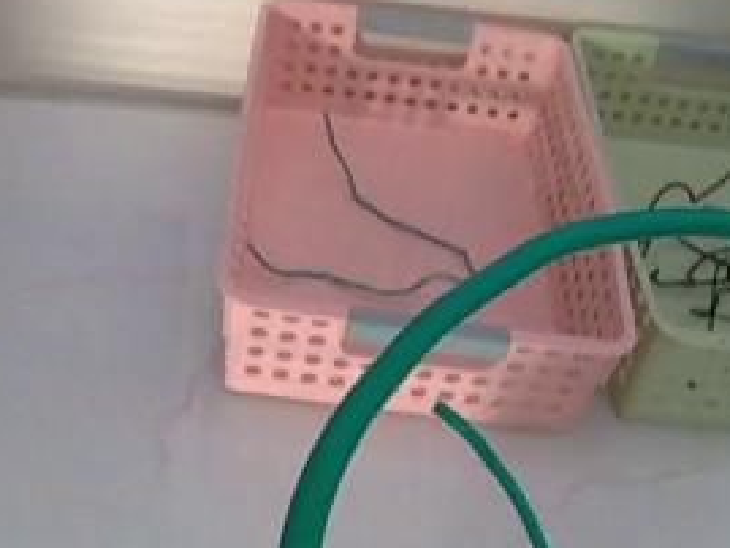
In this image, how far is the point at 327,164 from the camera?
28.47 inches

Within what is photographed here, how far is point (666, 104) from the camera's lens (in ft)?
2.569

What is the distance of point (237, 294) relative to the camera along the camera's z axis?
51.4 centimetres

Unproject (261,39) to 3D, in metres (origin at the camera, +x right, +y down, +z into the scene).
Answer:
(-0.066, -0.149, 0.683)

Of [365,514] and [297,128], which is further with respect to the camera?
[297,128]

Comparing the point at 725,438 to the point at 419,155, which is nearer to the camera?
the point at 725,438

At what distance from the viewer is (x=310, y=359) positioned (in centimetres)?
54.4

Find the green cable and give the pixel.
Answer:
(318, 476)

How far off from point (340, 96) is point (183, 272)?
0.197m

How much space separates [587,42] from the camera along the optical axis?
75.1 cm

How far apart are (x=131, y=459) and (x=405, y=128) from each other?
337 millimetres

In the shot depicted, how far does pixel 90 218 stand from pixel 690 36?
1.420 feet

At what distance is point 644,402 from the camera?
59.3 cm

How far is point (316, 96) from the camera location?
2.485ft

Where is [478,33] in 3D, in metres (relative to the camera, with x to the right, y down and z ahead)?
(0.076, -0.161, 0.730)

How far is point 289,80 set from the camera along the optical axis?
2.457ft

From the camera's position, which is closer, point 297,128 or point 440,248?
point 440,248

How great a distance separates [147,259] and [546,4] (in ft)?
1.080
